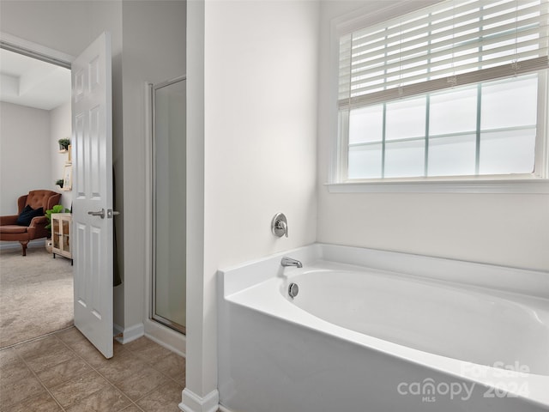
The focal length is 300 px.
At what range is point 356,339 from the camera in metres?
0.96

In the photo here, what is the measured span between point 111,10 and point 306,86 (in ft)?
4.93

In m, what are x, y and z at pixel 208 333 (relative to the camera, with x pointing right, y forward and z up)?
(-0.30, 1.34, -0.58)

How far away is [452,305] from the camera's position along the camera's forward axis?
1469 mm

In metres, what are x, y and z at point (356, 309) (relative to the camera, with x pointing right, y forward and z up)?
(0.48, 1.73, -0.60)

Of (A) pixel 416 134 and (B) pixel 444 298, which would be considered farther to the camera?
(A) pixel 416 134

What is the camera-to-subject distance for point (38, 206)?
5.42 metres

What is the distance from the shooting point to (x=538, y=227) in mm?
1409

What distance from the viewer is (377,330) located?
167 centimetres

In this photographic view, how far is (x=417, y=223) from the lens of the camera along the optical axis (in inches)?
68.0

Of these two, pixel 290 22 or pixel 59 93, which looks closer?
pixel 290 22

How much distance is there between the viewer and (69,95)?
5203mm

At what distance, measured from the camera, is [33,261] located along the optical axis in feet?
14.3

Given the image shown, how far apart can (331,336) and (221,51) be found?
49.5 inches

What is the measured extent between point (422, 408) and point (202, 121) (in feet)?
4.16

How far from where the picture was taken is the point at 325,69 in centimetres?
206

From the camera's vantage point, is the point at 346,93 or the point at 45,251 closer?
the point at 346,93

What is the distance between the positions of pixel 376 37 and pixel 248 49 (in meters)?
0.90

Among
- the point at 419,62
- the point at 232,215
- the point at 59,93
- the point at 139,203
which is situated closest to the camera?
the point at 232,215

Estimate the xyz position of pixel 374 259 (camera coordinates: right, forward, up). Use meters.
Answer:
(0.62, 1.86, -0.33)

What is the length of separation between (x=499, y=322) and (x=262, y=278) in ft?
3.63

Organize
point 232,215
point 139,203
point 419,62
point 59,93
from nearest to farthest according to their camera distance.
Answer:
point 232,215 < point 419,62 < point 139,203 < point 59,93

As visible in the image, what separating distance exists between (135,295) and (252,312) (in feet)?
4.26
